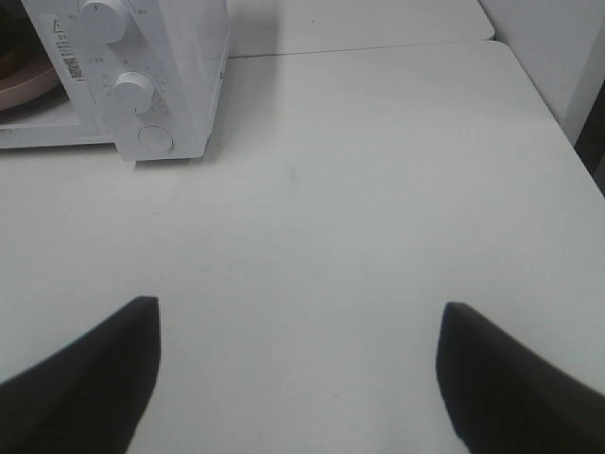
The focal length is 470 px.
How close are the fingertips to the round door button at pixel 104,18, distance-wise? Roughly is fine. Approximately 373 mm.
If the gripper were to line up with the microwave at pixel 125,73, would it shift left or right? Left.
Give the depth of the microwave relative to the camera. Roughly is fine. Approximately 448 mm.
